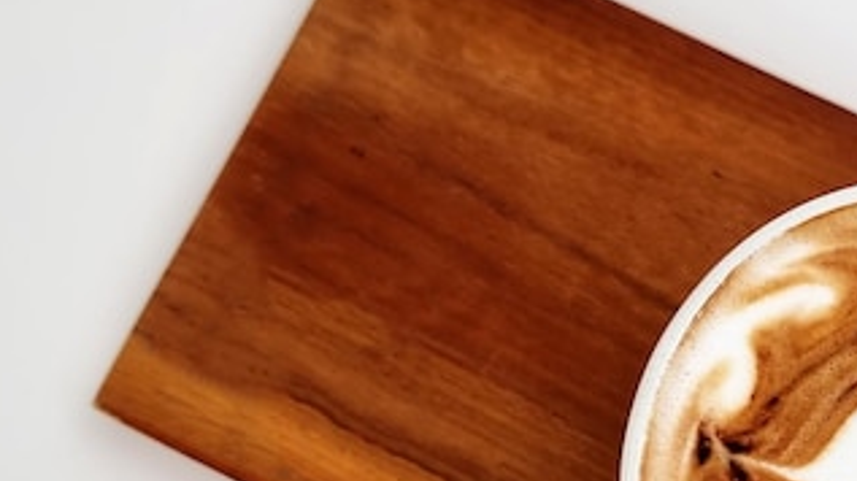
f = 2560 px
The z-distance from the camera to the wooden serving board is 450 mm.
The camera is separated from the spot at <287, 393> by 446 mm.
From where the picture was taken, the spot at <20, 174> is about 481 mm away.
From where the picture was taken, the spot at <369, 66> is about 460 mm away.
Relative to the camera, the spot at <504, 271> sits at a depth of 450 mm.
